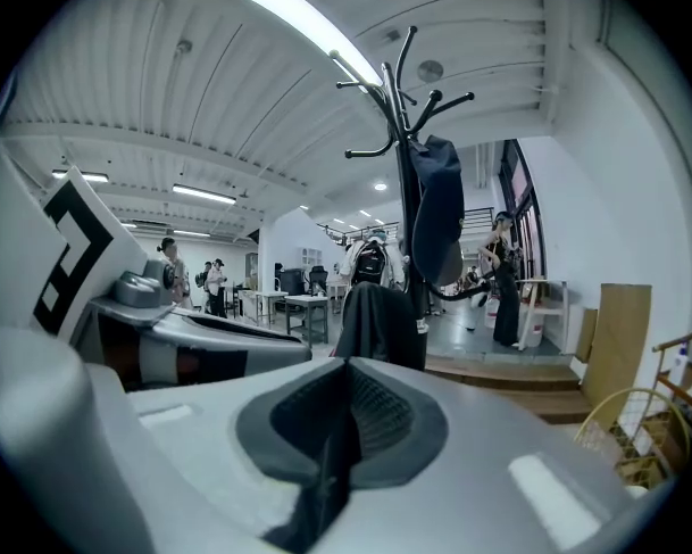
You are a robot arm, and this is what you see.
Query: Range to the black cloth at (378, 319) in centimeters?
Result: 20.5 cm
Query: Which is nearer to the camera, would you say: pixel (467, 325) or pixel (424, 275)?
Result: Pixel (424, 275)
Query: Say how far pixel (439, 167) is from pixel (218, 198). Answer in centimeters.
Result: 361.2 cm
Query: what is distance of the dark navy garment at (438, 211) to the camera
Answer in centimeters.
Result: 21.7 cm
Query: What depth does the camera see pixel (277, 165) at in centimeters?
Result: 240.7 cm
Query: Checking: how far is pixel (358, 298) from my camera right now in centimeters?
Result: 21.3 cm
